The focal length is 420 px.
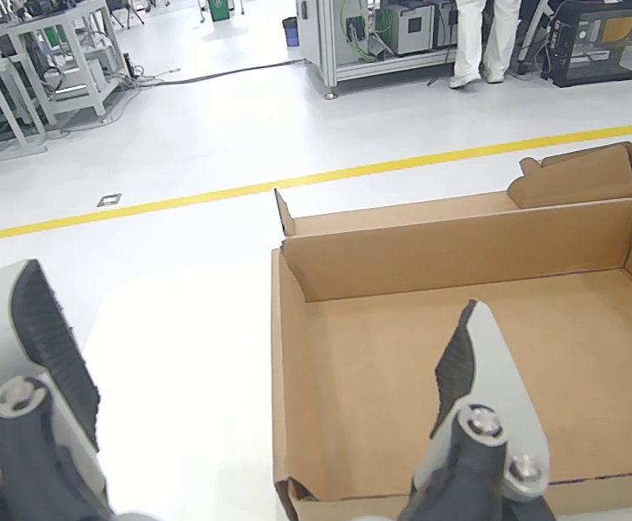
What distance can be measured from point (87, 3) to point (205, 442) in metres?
4.058

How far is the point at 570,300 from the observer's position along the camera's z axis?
14.92 inches

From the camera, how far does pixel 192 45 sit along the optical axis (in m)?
4.536

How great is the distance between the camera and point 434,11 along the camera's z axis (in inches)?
113.26

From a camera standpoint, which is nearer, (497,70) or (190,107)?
(497,70)

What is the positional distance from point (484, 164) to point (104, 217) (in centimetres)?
192.0

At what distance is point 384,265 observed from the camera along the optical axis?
392 millimetres

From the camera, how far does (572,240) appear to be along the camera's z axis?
15.48 inches

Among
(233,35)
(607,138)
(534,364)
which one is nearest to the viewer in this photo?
(534,364)

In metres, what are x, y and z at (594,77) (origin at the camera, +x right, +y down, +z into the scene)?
(1.750, -1.154, 2.831)

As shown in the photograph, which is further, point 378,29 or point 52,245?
point 378,29

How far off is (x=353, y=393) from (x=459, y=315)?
0.125m

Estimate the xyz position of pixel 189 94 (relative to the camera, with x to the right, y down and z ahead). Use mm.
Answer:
(-1070, -1418, 3438)

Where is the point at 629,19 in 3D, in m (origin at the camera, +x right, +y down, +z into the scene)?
(1.930, -1.482, 2.739)

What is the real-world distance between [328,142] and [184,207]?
3.076ft

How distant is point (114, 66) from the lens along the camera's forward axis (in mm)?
3672

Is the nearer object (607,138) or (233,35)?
(607,138)

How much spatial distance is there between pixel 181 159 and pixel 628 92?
270.0 cm

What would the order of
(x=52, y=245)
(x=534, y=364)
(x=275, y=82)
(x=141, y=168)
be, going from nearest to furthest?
1. (x=534, y=364)
2. (x=52, y=245)
3. (x=141, y=168)
4. (x=275, y=82)

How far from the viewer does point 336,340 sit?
0.359m

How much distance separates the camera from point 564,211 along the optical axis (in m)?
0.384

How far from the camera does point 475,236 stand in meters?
0.389

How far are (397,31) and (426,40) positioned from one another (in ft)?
0.726
